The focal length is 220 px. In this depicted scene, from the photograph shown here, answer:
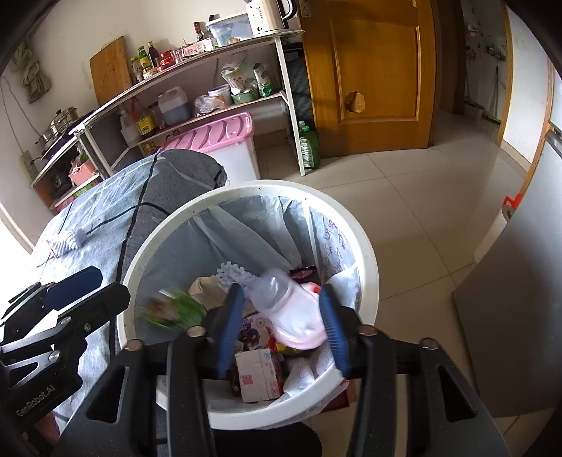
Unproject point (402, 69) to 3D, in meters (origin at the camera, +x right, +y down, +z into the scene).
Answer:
(0.648, -0.880, 0.742)

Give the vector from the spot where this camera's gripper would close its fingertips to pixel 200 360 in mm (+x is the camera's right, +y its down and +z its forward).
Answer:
(-29, 7, -67)

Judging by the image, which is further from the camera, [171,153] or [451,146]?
[451,146]

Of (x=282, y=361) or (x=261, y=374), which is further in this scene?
(x=282, y=361)

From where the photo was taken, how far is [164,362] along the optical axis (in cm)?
6.2

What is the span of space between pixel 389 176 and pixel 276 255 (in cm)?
96.5

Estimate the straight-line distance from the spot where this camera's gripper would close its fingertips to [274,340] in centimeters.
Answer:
11.8

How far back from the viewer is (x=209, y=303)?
0.23 meters

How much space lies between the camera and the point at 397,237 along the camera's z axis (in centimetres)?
76.1

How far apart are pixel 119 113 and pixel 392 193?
5.448 ft

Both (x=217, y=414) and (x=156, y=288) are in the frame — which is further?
(x=156, y=288)

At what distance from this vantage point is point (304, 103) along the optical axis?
987mm

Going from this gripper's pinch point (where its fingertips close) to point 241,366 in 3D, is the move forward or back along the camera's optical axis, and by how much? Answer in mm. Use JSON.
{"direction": "forward", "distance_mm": 39}

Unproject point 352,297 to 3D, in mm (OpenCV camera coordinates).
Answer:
(61, 51, 169)

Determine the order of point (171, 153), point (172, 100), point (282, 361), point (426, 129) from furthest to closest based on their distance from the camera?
point (426, 129), point (172, 100), point (171, 153), point (282, 361)

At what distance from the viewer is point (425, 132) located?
101.6 centimetres

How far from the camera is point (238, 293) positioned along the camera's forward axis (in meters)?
0.11

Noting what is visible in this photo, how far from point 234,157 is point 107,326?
86.1 cm

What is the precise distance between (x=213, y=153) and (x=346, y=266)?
2.758 feet

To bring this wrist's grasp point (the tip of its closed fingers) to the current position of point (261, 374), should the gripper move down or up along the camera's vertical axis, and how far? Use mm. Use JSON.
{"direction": "down", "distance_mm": 87}

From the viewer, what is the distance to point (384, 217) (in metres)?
0.84

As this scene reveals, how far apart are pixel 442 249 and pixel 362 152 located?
73.0 cm

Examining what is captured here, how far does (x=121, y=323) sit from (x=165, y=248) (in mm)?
105

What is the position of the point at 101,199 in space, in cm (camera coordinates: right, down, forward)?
(-38.5, -8.0, 34.5)

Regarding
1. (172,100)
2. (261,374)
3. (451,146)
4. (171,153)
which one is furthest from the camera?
(451,146)

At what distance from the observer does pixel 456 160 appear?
1012 millimetres

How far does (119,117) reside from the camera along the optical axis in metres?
0.94
